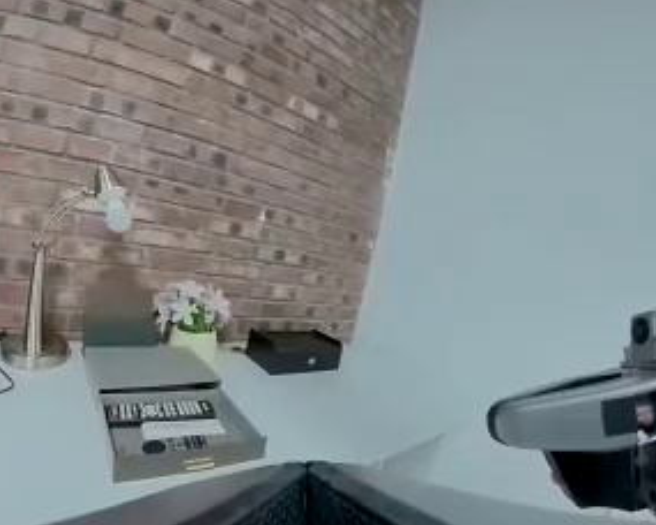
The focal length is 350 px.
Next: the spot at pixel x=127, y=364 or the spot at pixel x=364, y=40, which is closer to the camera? spot at pixel x=127, y=364
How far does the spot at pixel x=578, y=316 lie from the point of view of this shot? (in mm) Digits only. 866
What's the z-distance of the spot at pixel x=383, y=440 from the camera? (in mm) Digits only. 663
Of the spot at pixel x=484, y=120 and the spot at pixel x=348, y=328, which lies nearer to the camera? spot at pixel x=484, y=120
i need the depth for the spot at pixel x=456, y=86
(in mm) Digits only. 1235
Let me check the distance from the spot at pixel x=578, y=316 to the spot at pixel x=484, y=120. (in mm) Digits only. 715
